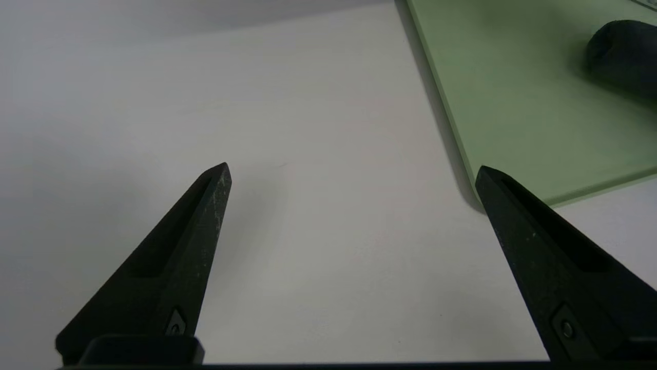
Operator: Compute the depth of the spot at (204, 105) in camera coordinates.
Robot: 268 mm.
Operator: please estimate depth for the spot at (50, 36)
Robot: 264 mm.
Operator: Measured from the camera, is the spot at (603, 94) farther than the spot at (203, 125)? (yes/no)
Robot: Yes.
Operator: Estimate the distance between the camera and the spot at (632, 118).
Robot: 315 mm.
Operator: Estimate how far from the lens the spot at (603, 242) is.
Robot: 286 mm.
